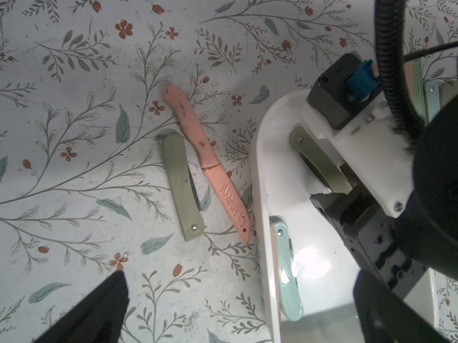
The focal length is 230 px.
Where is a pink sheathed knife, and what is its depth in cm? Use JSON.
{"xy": [174, 97], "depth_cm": 22.9}
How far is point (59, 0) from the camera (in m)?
0.220
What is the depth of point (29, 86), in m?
0.210
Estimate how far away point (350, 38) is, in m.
0.296
